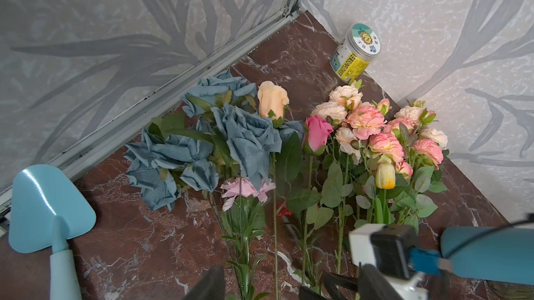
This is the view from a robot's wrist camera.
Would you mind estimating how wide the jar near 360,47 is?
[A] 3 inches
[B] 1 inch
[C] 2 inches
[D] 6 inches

[A] 3 inches

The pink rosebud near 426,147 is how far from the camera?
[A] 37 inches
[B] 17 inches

[B] 17 inches

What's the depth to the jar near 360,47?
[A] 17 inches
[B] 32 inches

[A] 17 inches

